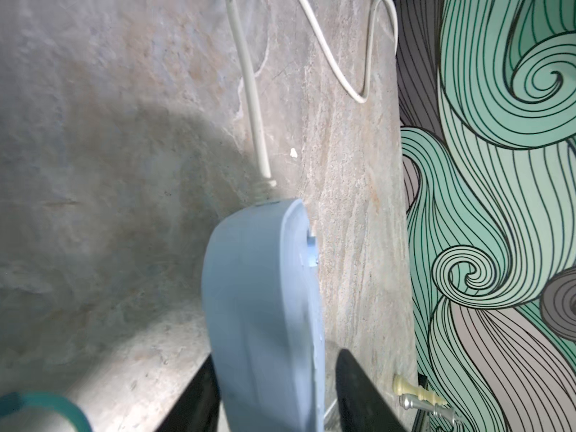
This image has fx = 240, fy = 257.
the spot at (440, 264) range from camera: 493 millimeters
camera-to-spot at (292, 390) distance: 73 millimeters
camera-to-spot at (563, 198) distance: 378 millimeters
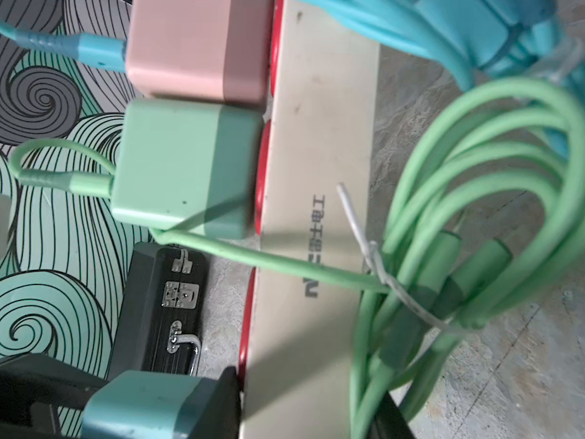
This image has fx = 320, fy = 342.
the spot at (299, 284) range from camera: 81 millimeters
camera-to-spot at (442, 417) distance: 172 millimeters
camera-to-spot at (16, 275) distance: 485 millimeters
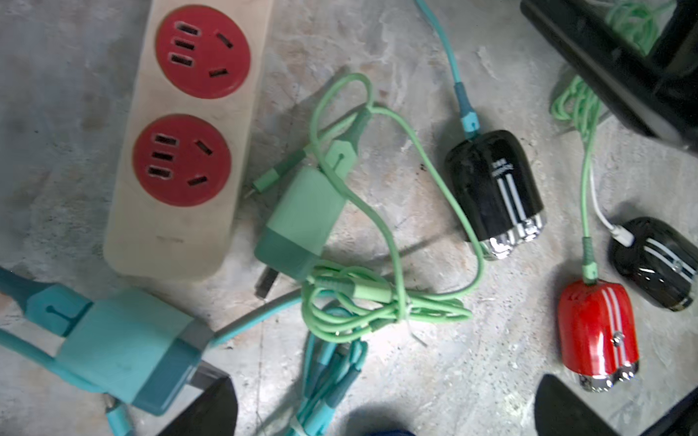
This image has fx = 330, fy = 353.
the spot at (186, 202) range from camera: 156 millimeters
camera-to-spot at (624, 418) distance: 265 millimeters
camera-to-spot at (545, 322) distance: 238 millimeters
